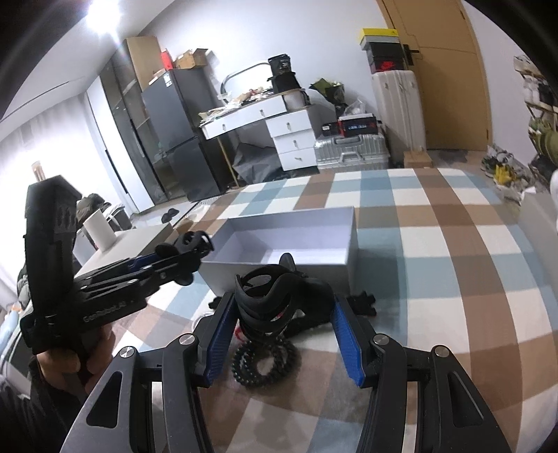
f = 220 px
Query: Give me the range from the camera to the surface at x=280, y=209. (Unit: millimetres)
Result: 424 millimetres.
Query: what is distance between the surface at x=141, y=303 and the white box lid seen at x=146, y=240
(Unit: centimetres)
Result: 38.1 centimetres.
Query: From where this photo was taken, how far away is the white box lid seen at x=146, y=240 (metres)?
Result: 0.416 metres.
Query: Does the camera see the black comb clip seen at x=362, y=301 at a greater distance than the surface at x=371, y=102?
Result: No.
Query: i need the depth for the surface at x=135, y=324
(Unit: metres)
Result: 0.267 metres.
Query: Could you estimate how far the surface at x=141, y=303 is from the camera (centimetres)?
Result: 11.0 centimetres.
